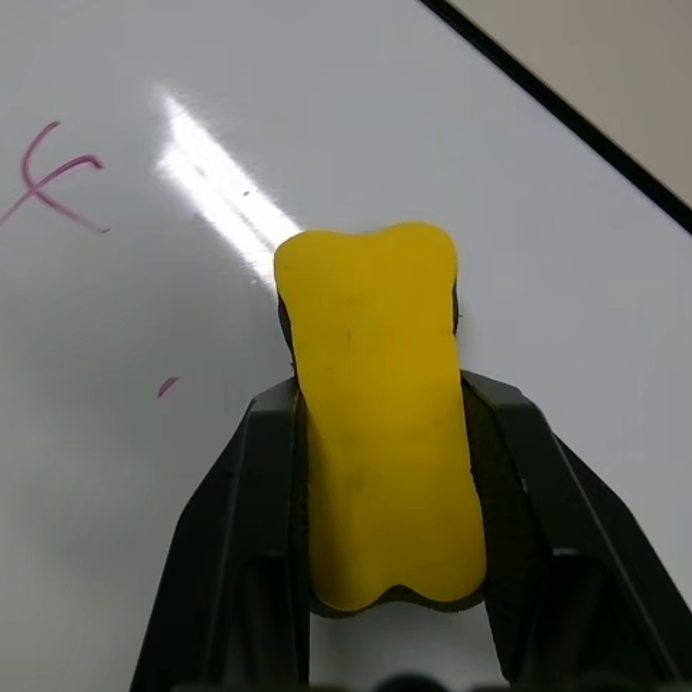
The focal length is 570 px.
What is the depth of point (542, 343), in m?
0.122
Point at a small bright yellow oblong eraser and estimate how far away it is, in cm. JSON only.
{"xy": [368, 299], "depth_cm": 9.7}
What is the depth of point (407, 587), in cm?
7.9
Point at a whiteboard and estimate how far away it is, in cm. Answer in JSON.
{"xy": [35, 467], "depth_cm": 12.3}
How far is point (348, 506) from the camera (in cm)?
8.3
